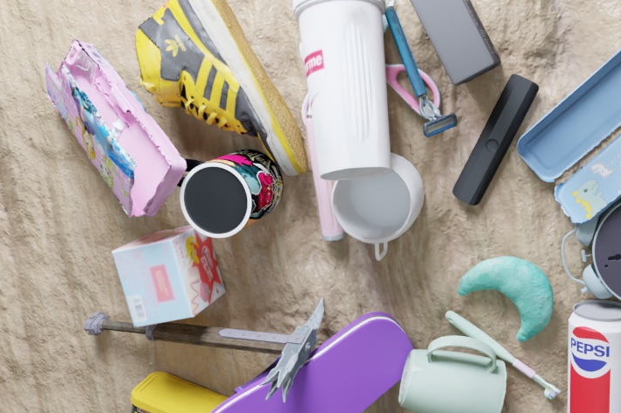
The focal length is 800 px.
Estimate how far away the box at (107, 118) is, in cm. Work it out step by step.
Endpoints: (65, 56), (164, 201)
True size ≈ 19.2 cm
Apparent size = √((164 − 65)² + (201 − 56)²) = 176 px
Depth = focal length × true size / apparent size = 800 × 19.2 / 176 = 87.3 cm
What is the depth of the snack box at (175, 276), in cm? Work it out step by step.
Endpoints: (122, 289), (217, 262)
True size ≈ 11.5 cm
Apparent size = √((217 − 122)² + (289 − 262)²) = 99 px
Depth = focal length × true size / apparent size = 800 × 11.5 / 99 = 92.9 cm
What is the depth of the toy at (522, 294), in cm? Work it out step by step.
Endpoints: (473, 266), (548, 323)
True size ≈ 10.3 cm
Apparent size = √((548 − 473)² + (323 − 266)²) = 94 px
Depth = focal length × true size / apparent size = 800 × 10.3 / 94 = 87.7 cm
